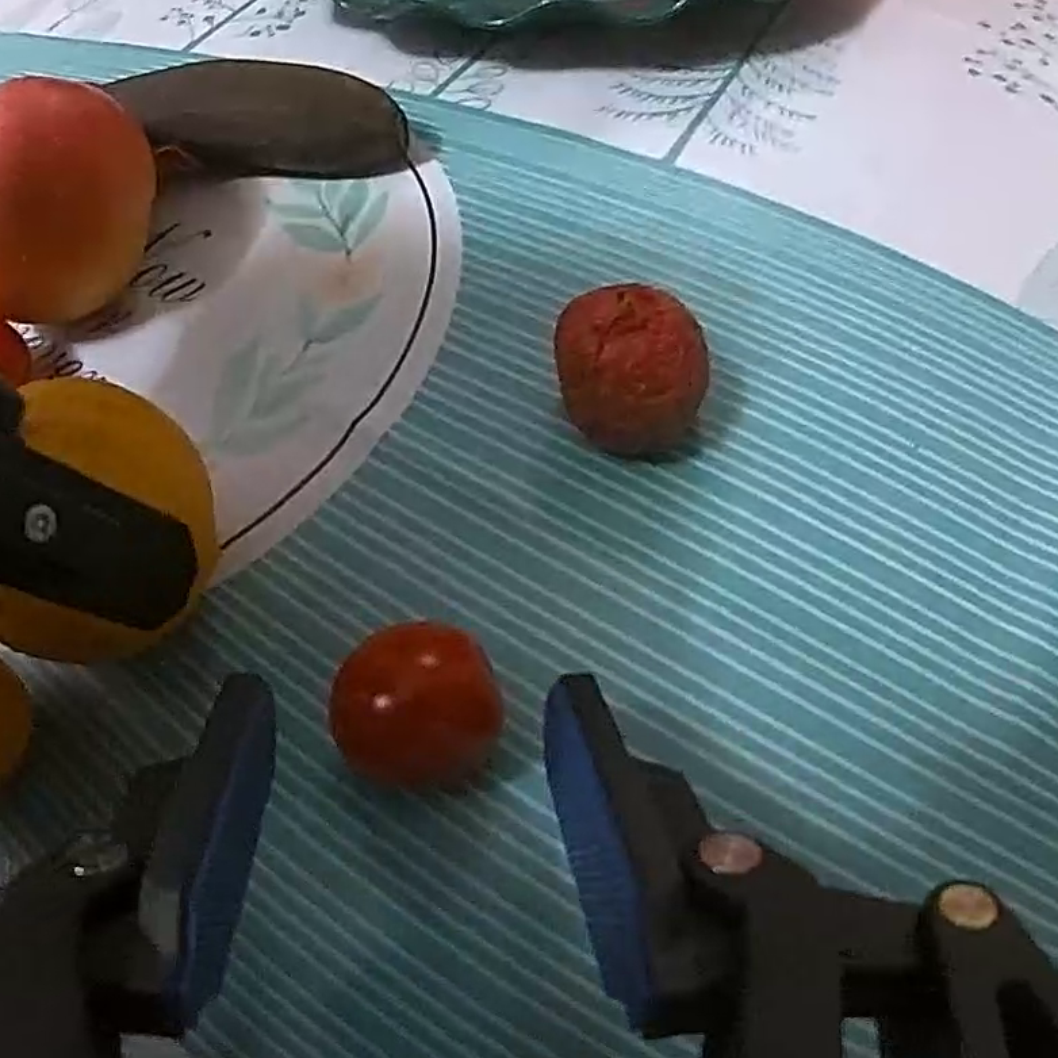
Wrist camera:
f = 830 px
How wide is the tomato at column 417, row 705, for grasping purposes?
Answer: About 2.7 cm
